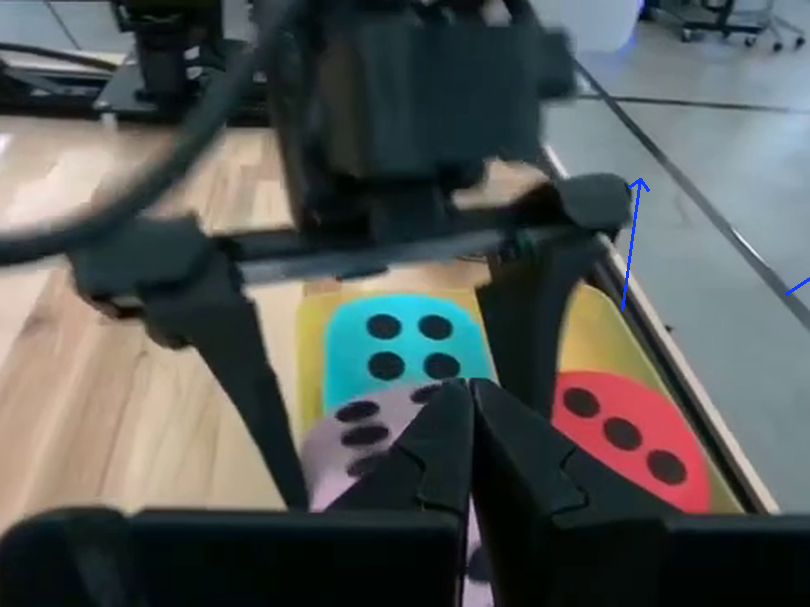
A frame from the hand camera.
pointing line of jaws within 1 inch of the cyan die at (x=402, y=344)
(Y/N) N
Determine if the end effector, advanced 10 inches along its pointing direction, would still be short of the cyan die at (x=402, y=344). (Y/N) N
